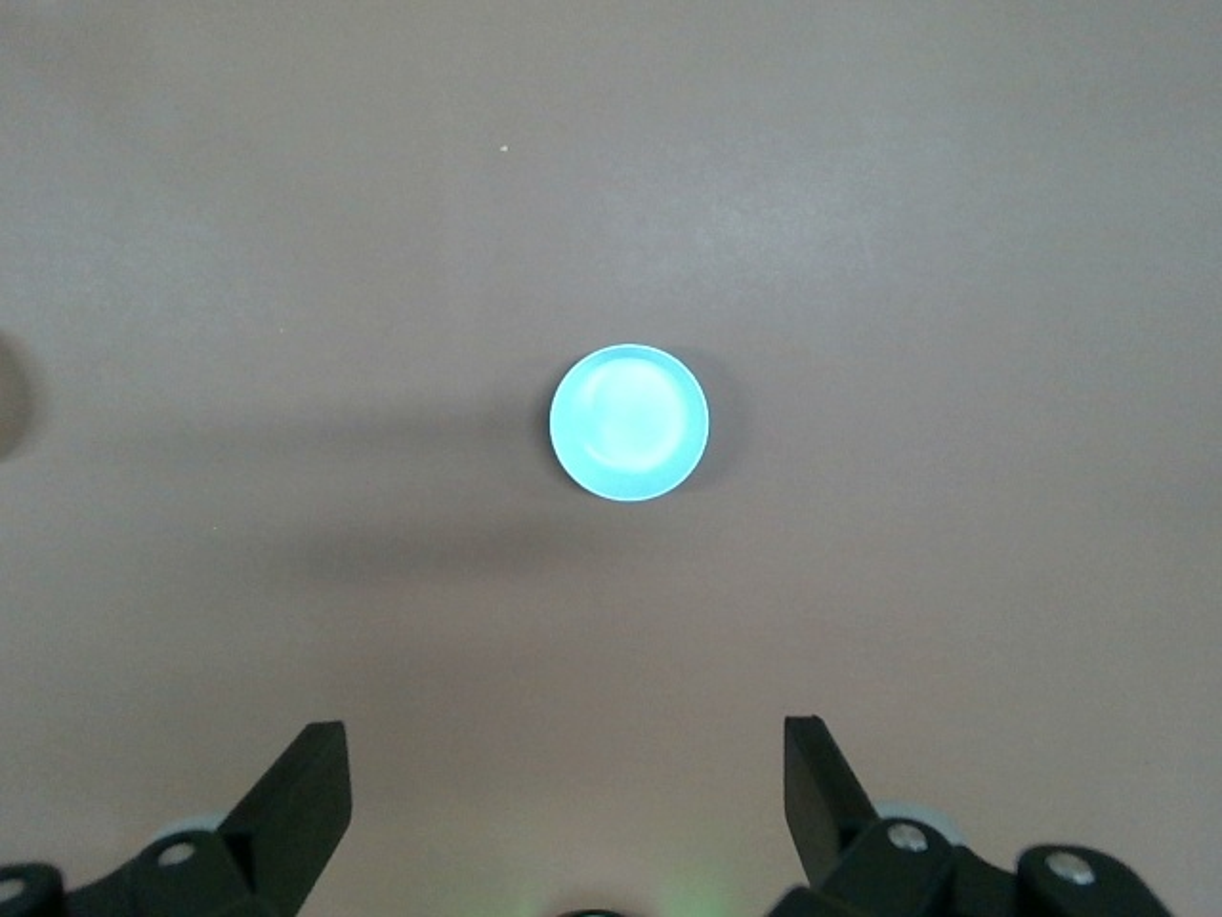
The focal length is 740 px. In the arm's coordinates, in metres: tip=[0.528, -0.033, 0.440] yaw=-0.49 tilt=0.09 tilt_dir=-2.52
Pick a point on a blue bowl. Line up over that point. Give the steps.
Blue bowl: at (631, 409)
Going straight down, the gripper lands at: (617, 429)
Offset right in the image ≈ 0.011 m
Offset up in the image ≈ 0.016 m
Image right, in the arm's axes = (cos(yaw), sin(yaw)) = (cos(-0.49), sin(-0.49)) = (0.882, -0.471)
Image up, in the arm's axes = (-sin(yaw), cos(yaw)) = (0.471, 0.882)
Move = offset right · image right + offset up · image up = 0.011 · (0.882, -0.471) + 0.016 · (0.471, 0.882) = (0.017, 0.009) m
Target = tip + move = (0.528, -0.033) + (0.017, 0.009) = (0.545, -0.024) m
Distance to move = √(0.017² + 0.009²) = 0.019 m
Lined up before the move (within 0.02 m)? 0.019 < 0.02, so yes
